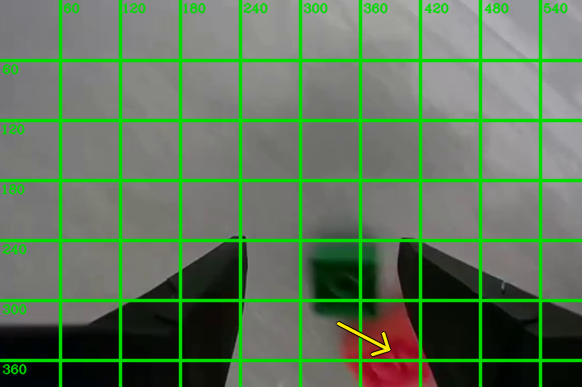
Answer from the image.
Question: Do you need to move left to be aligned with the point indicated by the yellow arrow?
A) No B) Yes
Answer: A

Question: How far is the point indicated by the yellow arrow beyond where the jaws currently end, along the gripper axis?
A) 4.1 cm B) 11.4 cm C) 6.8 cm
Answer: A

